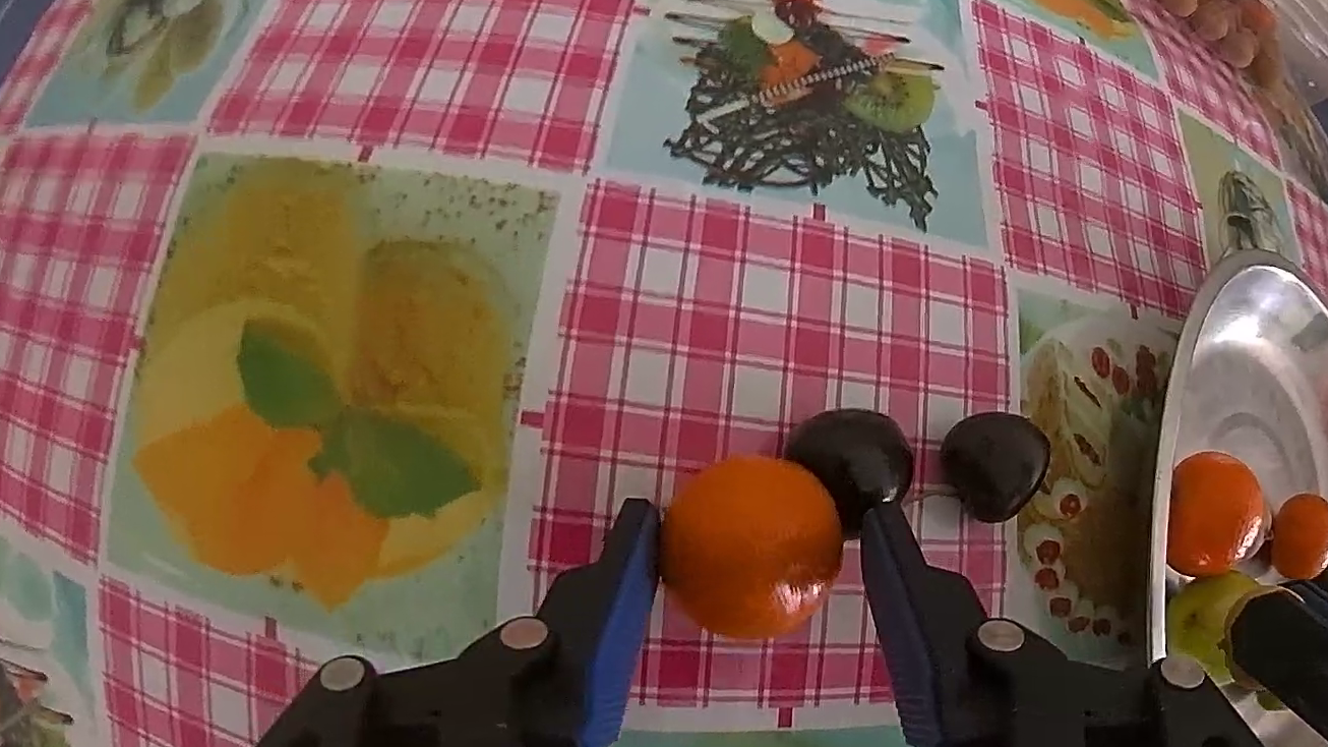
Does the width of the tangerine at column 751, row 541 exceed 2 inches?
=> no
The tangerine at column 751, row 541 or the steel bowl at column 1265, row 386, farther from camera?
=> the steel bowl
